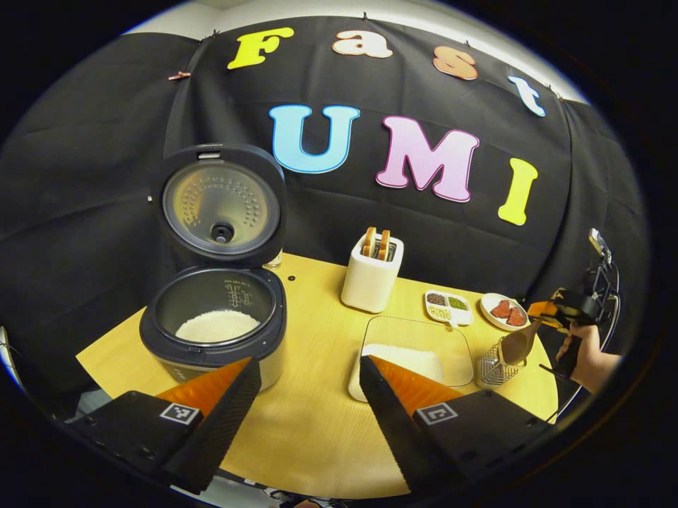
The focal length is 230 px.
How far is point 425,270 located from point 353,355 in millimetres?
512

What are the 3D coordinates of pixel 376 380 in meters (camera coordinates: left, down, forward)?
(-0.024, 0.081, 0.109)

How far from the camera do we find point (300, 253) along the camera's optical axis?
0.872 meters

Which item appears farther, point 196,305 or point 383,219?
point 383,219

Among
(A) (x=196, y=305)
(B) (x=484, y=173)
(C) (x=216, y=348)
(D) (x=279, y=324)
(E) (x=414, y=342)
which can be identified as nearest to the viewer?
(C) (x=216, y=348)

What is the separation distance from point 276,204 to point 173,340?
272 millimetres

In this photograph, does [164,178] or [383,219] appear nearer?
[164,178]

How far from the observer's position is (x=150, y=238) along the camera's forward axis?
2.428 ft

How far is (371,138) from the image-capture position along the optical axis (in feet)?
2.200

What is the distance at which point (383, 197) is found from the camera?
74.4cm

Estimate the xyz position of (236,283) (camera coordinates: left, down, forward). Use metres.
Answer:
(0.198, 0.065, 0.401)

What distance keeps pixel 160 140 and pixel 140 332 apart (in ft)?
3.177

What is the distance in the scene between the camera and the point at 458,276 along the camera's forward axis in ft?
2.613

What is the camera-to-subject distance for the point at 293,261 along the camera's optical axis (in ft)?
2.568

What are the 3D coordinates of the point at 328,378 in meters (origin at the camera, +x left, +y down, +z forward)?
(0.012, 0.264, 0.363)

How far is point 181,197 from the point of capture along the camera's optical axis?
292 mm

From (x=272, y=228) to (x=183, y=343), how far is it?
0.251 metres

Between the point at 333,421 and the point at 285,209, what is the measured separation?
1.319ft

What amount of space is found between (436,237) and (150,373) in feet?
3.035

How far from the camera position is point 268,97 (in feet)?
2.108

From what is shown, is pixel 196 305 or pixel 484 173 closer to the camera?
pixel 196 305

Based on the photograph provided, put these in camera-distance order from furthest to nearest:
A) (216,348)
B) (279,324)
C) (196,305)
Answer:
(196,305)
(279,324)
(216,348)

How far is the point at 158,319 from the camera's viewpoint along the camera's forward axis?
0.238m
